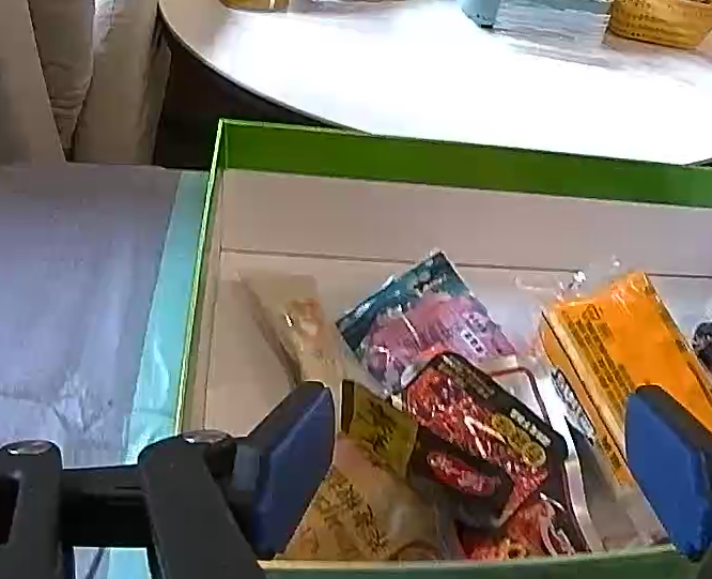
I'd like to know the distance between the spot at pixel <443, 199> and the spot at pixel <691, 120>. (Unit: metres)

approximately 0.546 metres

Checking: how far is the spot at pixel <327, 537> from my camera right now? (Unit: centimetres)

approximately 23.7 centimetres

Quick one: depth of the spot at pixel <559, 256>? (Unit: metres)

approximately 0.383 metres

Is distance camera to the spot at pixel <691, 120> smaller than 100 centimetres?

yes

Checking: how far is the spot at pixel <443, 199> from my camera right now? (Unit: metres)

approximately 0.358 metres

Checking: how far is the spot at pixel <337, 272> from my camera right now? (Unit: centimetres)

approximately 36.7 centimetres

